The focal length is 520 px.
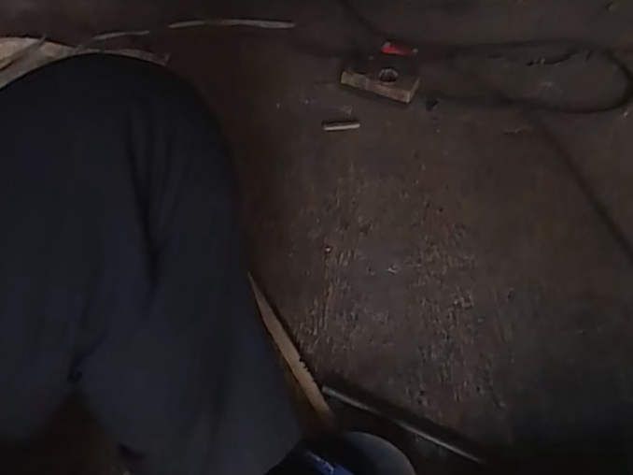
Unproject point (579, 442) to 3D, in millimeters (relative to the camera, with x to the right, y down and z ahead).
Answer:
(302, 235, 596)

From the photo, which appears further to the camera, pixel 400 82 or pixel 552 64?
pixel 552 64

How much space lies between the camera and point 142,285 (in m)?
0.303

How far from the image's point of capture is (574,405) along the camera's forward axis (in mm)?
631

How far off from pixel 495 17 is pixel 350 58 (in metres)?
0.349

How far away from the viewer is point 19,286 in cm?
28.9

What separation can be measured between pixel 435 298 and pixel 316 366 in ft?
0.621

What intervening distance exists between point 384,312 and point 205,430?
36.7 centimetres

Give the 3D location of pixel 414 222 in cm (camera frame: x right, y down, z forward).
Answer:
(15.0, -2.3, 78.8)

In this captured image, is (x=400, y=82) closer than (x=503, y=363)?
No

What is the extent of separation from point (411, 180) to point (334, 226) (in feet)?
0.503

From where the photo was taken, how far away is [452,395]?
0.638m

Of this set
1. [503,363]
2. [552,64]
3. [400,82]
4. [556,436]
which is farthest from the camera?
[552,64]

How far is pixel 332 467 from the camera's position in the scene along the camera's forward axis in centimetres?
54.6

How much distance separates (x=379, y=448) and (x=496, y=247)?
35.7 cm

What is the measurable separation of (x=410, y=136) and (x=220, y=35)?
480 mm

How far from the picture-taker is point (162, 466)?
40.7cm

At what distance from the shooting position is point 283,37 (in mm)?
1056

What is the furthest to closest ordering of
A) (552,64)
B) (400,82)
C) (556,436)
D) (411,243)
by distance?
(552,64)
(400,82)
(411,243)
(556,436)

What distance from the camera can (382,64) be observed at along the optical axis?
105.6 centimetres

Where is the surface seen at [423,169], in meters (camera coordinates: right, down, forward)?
(0.176, -0.111, 0.854)

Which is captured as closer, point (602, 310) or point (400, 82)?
point (602, 310)

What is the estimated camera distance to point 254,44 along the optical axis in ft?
3.592
